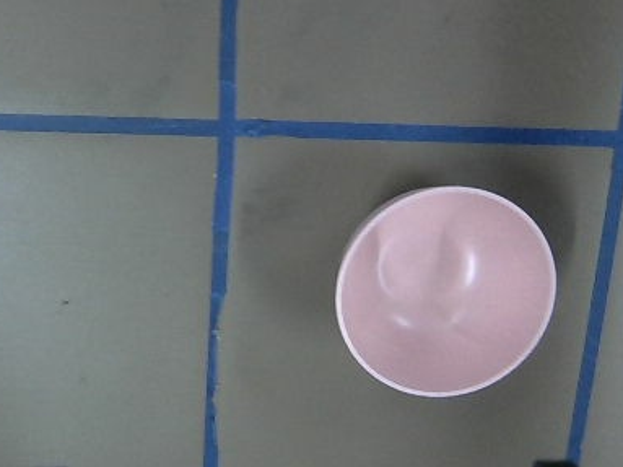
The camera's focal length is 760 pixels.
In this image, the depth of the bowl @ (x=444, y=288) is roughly 46.1 centimeters.
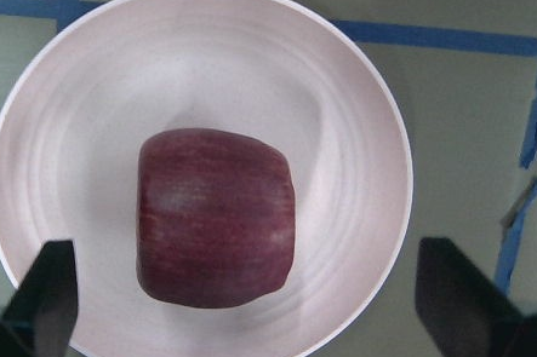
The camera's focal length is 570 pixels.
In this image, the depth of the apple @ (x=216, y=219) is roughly 21.0 centimeters.
